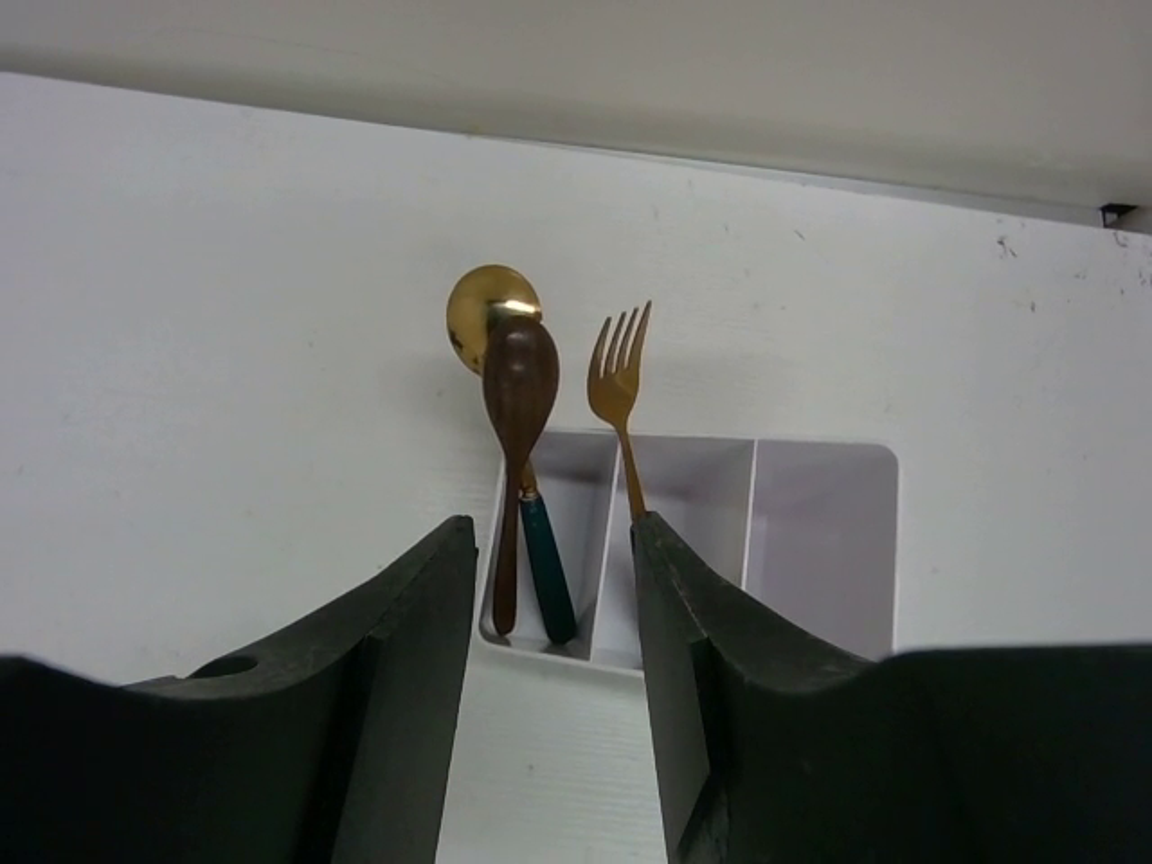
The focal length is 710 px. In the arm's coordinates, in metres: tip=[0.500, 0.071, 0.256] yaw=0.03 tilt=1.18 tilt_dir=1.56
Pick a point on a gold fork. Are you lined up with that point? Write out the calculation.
Gold fork: at (614, 373)
Going straight down, the gripper lands at: (533, 603)
Error right in the image ≈ 0.028 m
Error up in the image ≈ 0.079 m
Image right, in the arm's axes = (cos(yaw), sin(yaw)) = (cos(0.03), sin(0.03)) = (1.000, 0.030)
Image up, in the arm's axes = (-sin(yaw), cos(yaw)) = (-0.030, 1.000)
Move = error right * image right + error up * image up = 0.028 * (1.000, 0.030) + 0.079 * (-0.030, 1.000) = (0.026, 0.080) m
Target = tip + move = (0.500, 0.071) + (0.026, 0.080) = (0.526, 0.151) m
Distance to move = sqrt(0.026^2 + 0.080^2) = 0.084 m
Lined up (within 0.02 m)? 0.084 >= 0.02, so no
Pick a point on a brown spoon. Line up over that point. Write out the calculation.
Brown spoon: at (522, 364)
Going straight down, the gripper lands at: (533, 603)
Error right in the image ≈ -0.006 m
Error up in the image ≈ 0.085 m
Image right, in the arm's axes = (cos(yaw), sin(yaw)) = (cos(0.03), sin(0.03)) = (1.000, 0.030)
Image up, in the arm's axes = (-sin(yaw), cos(yaw)) = (-0.030, 1.000)
Move = error right * image right + error up * image up = -0.006 * (1.000, 0.030) + 0.085 * (-0.030, 1.000) = (-0.009, 0.085) m
Target = tip + move = (0.500, 0.071) + (-0.009, 0.085) = (0.491, 0.156) m
Distance to move = sqrt((-0.009)^2 + 0.085^2) = 0.085 m
Already lined up (within 0.02 m)? 0.085 >= 0.02, so no
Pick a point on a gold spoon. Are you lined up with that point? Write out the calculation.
Gold spoon: at (490, 296)
Going straight down, the gripper lands at: (533, 603)
Error right in the image ≈ -0.021 m
Error up in the image ≈ 0.116 m
Image right, in the arm's axes = (cos(yaw), sin(yaw)) = (cos(0.03), sin(0.03)) = (1.000, 0.030)
Image up, in the arm's axes = (-sin(yaw), cos(yaw)) = (-0.030, 1.000)
Move = error right * image right + error up * image up = -0.021 * (1.000, 0.030) + 0.116 * (-0.030, 1.000) = (-0.024, 0.115) m
Target = tip + move = (0.500, 0.071) + (-0.024, 0.115) = (0.476, 0.186) m
Distance to move = sqrt((-0.024)^2 + 0.115^2) = 0.117 m
Lined up (within 0.02 m)? 0.117 >= 0.02, so no
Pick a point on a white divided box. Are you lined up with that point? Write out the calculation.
White divided box: at (789, 517)
Going straight down, the gripper lands at: (533, 603)
Error right in the image ≈ 0.130 m
Error up in the image ≈ 0.041 m
Image right, in the arm's axes = (cos(yaw), sin(yaw)) = (cos(0.03), sin(0.03)) = (1.000, 0.030)
Image up, in the arm's axes = (-sin(yaw), cos(yaw)) = (-0.030, 1.000)
Move = error right * image right + error up * image up = 0.130 * (1.000, 0.030) + 0.041 * (-0.030, 1.000) = (0.129, 0.045) m
Target = tip + move = (0.500, 0.071) + (0.129, 0.045) = (0.629, 0.116) m
Distance to move = sqrt(0.129^2 + 0.045^2) = 0.137 m
Lined up (within 0.02 m)? 0.137 >= 0.02, so no
